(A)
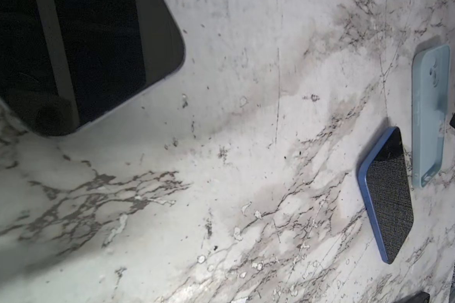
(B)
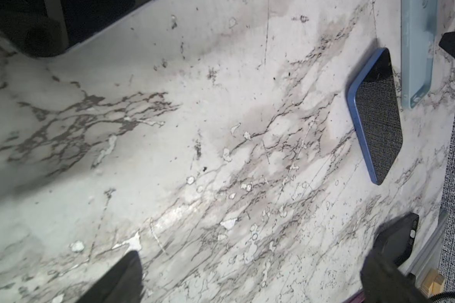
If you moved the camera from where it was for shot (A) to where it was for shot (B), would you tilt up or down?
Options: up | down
down

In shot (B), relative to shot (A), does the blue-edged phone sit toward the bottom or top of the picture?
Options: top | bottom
top

